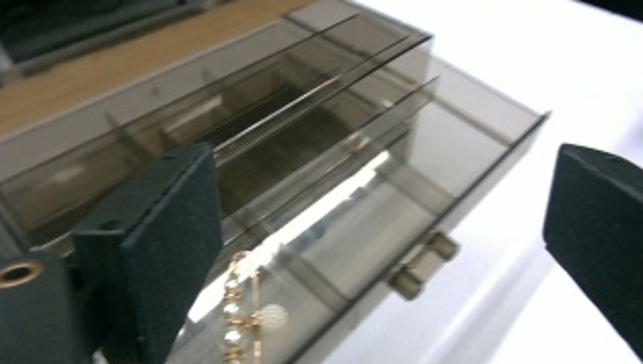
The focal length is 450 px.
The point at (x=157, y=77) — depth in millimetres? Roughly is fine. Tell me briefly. Approximately 283 mm.
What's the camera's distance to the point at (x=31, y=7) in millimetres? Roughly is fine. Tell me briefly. The camera is 1873 mm from the point at (x=31, y=7).
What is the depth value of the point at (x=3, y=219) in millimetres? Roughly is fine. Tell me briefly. About 168 mm from the camera.
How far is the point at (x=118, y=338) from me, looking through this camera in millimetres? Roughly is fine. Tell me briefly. I'd estimate 78 mm.
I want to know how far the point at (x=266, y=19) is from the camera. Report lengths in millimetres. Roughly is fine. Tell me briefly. 323 mm, roughly.
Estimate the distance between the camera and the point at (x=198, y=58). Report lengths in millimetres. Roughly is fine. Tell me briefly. I'd estimate 298 mm.
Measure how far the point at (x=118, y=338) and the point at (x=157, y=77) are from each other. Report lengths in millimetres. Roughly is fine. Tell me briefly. Just about 234 mm.
